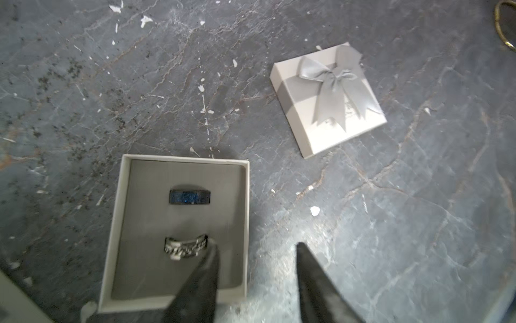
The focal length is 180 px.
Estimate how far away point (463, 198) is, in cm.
16.9
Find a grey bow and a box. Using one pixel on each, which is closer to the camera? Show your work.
Grey bow: at (341, 80), depth ≈ 14.4 cm
Box: at (144, 278), depth ≈ 11.6 cm
Comparison: 11.6 < 14.4
Closer to the camera: box
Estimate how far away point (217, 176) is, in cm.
13.6
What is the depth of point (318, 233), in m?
0.140
